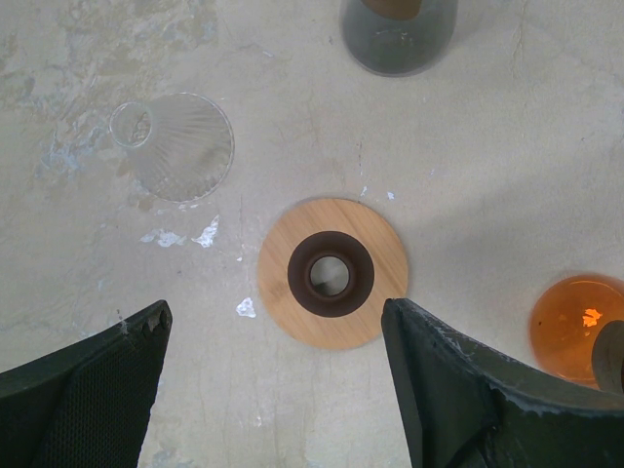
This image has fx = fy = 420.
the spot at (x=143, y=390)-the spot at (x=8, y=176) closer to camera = the spot at (x=143, y=390)
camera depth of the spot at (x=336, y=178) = 344 millimetres
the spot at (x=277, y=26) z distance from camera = 349 millimetres
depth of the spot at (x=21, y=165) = 375 millimetres
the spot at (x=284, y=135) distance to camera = 349 millimetres
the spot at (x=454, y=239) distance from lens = 334 millimetres
